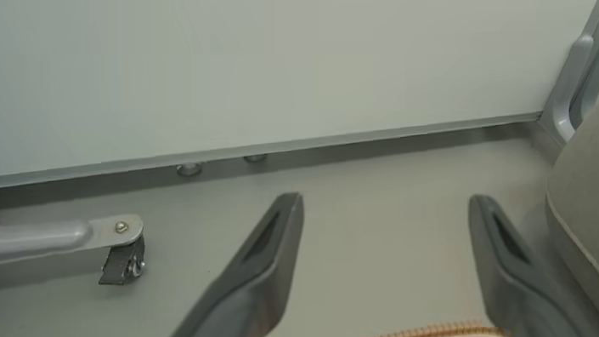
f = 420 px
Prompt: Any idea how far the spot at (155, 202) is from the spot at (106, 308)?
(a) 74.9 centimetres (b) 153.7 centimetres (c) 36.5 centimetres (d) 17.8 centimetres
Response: d

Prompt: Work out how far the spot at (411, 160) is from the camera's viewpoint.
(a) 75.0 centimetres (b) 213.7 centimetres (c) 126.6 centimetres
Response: a

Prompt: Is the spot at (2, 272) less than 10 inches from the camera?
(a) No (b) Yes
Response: a

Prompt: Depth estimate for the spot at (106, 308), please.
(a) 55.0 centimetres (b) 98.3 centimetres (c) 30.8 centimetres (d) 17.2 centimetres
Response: a

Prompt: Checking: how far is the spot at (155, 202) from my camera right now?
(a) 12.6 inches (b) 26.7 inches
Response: b

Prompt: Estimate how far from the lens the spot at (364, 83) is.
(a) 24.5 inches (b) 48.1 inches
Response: a

